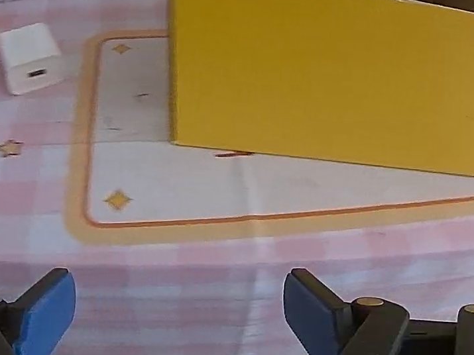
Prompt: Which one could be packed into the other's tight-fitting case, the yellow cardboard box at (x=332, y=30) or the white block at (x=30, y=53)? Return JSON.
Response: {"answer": "the white block"}

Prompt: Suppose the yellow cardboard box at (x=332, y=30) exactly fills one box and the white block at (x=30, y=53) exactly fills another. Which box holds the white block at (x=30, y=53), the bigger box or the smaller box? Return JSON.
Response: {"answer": "the smaller box"}

